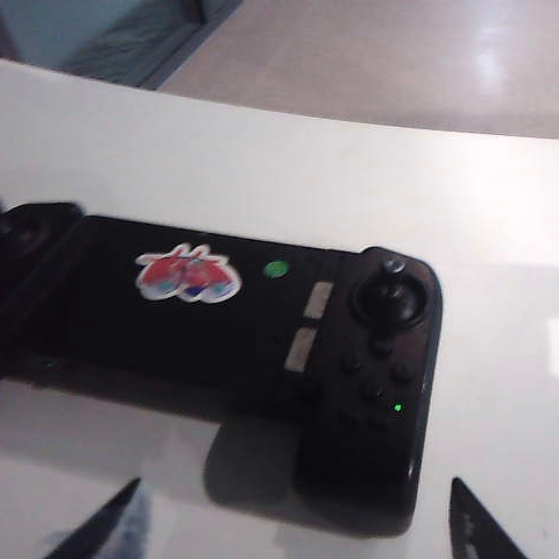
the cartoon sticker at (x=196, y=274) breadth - 1.7 inches
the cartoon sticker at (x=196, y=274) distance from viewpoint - 9.0 inches
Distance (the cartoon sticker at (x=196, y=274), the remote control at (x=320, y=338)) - 2.7 inches
